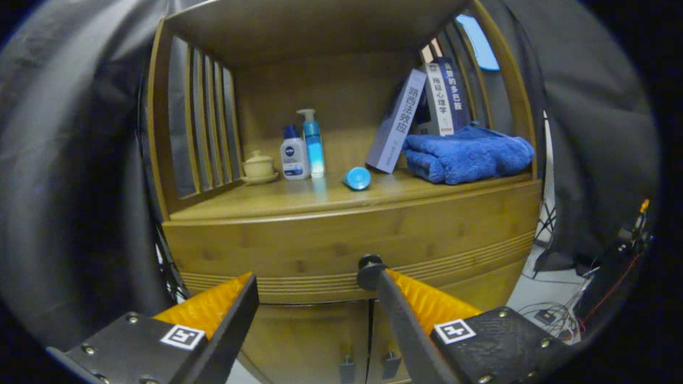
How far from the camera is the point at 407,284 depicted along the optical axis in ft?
0.421

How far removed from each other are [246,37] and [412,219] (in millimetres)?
532

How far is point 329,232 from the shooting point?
260mm

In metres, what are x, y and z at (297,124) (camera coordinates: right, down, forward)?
(-0.111, -0.203, 0.590)

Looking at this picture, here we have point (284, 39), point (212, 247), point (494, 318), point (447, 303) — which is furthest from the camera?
point (284, 39)

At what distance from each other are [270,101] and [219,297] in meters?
0.594

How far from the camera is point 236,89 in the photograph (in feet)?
1.832

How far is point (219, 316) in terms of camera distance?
0.280ft

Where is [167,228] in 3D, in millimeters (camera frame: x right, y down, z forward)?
(-226, 58, 250)

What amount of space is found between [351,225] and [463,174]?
0.160m

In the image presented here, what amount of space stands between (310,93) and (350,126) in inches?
5.76

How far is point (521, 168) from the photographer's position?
0.261 m

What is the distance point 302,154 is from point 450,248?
0.384 m

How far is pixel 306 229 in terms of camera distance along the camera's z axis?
0.846 feet

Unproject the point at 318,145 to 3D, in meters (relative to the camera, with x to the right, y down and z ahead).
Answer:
(-0.053, -0.125, 0.543)

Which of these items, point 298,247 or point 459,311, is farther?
point 298,247

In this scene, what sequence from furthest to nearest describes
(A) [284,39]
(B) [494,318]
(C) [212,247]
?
(A) [284,39] > (C) [212,247] > (B) [494,318]

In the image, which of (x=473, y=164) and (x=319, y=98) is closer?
(x=473, y=164)

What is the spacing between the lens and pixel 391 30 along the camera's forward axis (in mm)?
429

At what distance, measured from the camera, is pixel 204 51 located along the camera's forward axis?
387 mm

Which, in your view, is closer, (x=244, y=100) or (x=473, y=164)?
(x=473, y=164)

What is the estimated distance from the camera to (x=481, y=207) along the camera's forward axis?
0.265 metres

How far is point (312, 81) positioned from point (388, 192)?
0.455 metres
